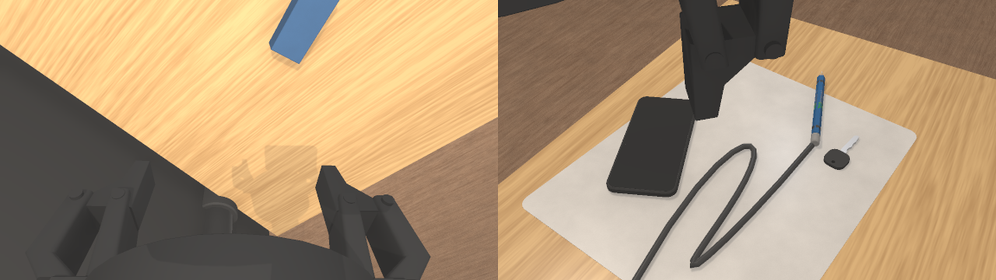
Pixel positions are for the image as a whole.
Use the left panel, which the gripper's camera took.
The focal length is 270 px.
Compute the depth of the block @ column 300, row 28 in camera coordinates. (Unit: centimeters) Roughly is fine. 34
Need depth of pixel column 444, row 181 from the camera. (Unit: centimeters) Roughly is fine. 149
Q: distance between pixel column 85, row 156 and the block @ column 300, row 28, in centimeters? Roughly is fine. 37
Could you estimate how far pixel column 337, row 66 is from the camera, in centimeters? Roughly is fine. 41
Can you tell how far pixel column 298, row 27 is from the camera, in centimeters? Roughly is fine. 34
Is pixel column 248, row 186 further back in the scene than pixel column 85, row 156? Write 1 for yes and 0 for no. 1
Would you say pixel column 431, row 277 or pixel column 169, row 81 is farther from the camera? pixel column 431, row 277
Please give distance of pixel column 248, row 186 from pixel column 337, row 66. (Unit: centimeters) Roughly is fine. 29
